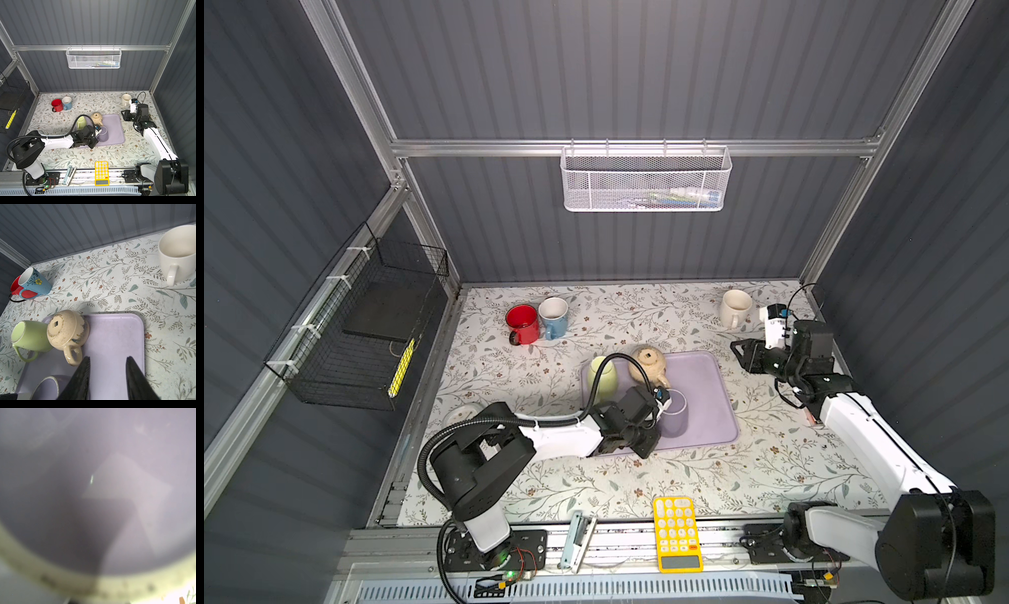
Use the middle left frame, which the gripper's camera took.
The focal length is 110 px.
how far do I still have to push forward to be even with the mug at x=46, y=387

The mug at x=46, y=387 is 66 millimetres ahead.

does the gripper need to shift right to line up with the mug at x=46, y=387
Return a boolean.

false

